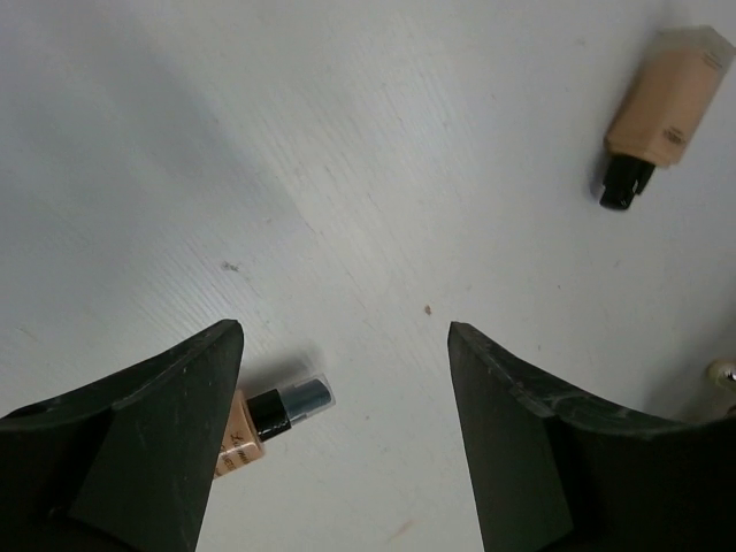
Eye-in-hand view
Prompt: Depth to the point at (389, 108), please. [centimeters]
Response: 21.6 centimeters or so.

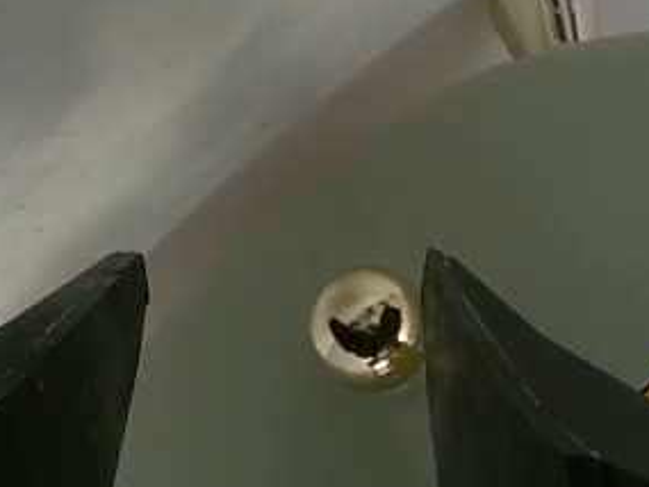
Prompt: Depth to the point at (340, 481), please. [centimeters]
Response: 16.2 centimeters or so.

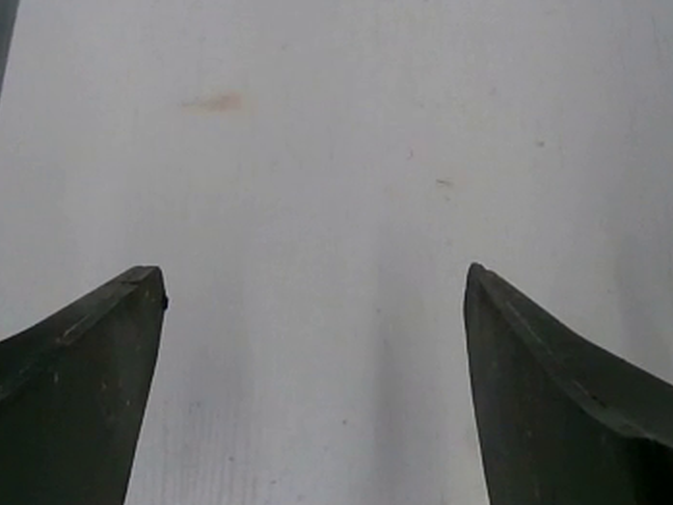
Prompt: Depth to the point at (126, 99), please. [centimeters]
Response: 34.2 centimeters or so.

